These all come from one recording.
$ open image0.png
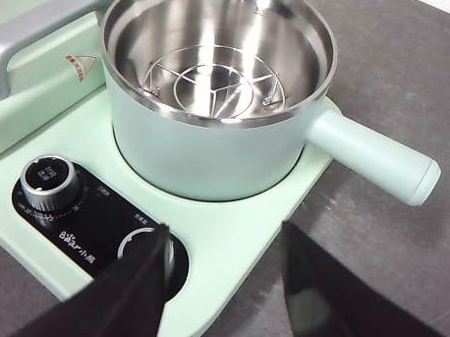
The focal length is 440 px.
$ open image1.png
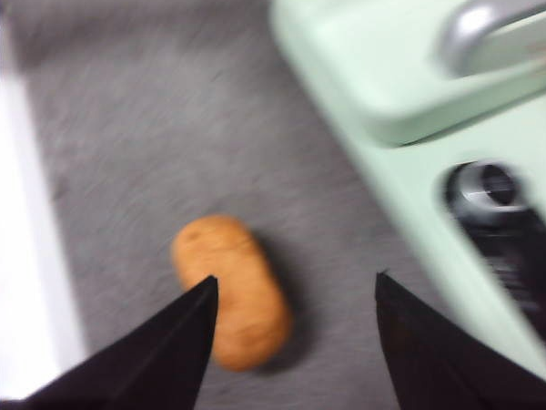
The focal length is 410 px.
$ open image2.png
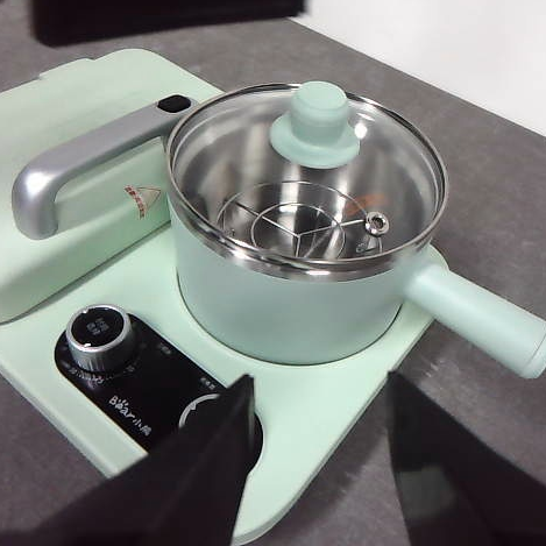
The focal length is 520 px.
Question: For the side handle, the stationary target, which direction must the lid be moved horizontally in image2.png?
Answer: left

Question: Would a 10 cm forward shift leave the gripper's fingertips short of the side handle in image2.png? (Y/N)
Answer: Y

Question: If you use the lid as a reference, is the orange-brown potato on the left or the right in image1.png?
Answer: left

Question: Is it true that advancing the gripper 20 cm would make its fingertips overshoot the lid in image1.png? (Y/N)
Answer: Y

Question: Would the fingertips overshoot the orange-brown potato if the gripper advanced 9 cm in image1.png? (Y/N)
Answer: N

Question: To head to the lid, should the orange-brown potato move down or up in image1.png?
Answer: up

